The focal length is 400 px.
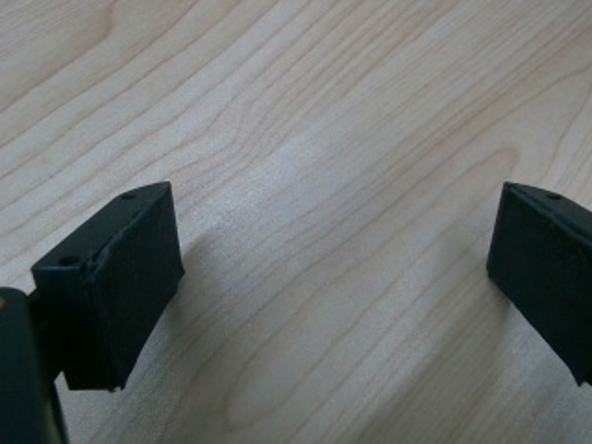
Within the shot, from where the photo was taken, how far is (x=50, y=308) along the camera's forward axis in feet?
0.206

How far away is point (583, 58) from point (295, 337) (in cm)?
13.6

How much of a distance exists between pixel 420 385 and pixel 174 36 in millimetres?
133

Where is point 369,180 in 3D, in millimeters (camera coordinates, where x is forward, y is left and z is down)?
(117, -21, -12)

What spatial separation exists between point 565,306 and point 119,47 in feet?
0.486

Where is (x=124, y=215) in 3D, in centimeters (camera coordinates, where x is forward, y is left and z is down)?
(7.6, 3.2, -0.1)

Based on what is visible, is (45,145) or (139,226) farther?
(45,145)

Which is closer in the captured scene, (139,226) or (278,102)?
(139,226)

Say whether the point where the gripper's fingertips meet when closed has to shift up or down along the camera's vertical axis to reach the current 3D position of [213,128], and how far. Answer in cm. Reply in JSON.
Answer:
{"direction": "up", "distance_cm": 2.4}

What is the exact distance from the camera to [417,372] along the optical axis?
0.316 ft

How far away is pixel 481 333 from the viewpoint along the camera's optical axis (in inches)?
3.91

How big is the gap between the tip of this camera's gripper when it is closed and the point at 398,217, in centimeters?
2.1

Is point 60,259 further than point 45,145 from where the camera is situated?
No

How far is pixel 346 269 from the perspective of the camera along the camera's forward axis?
0.106 m

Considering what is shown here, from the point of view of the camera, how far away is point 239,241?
110 millimetres

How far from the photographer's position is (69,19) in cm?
14.2

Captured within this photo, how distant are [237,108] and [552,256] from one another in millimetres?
95

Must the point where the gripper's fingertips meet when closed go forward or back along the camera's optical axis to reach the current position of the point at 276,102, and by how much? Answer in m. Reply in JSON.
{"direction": "forward", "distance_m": 0.020}

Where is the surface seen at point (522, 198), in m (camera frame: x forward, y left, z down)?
(0.083, -0.048, -0.005)

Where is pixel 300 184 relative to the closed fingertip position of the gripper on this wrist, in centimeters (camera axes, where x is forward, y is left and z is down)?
(0.9, 0.7, -0.6)

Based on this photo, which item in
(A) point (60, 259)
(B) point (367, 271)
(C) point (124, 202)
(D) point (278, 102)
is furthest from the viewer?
(D) point (278, 102)

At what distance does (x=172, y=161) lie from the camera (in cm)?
12.0

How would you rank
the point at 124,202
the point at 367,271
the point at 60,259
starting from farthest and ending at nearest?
1. the point at 367,271
2. the point at 124,202
3. the point at 60,259

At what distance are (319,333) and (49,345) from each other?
58 millimetres

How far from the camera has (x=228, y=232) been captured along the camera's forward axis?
11.1 cm

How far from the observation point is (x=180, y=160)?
120 millimetres

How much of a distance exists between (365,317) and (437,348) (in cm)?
1.9
